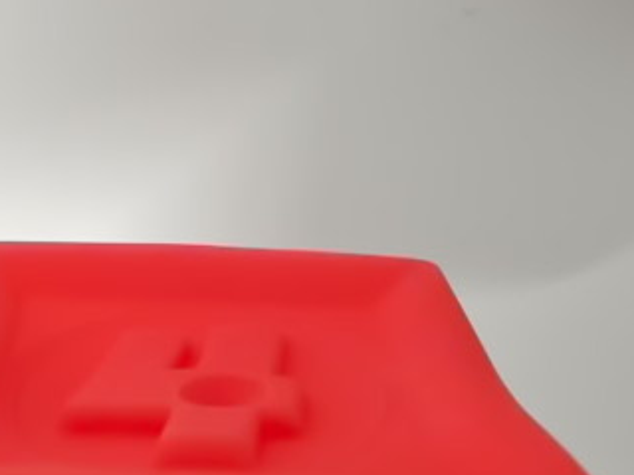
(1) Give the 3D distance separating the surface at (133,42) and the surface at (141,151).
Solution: 0.020 metres
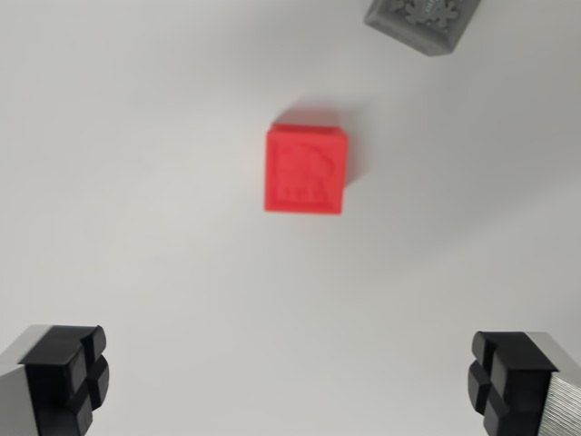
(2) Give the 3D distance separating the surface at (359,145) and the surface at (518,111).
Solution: 0.123 metres
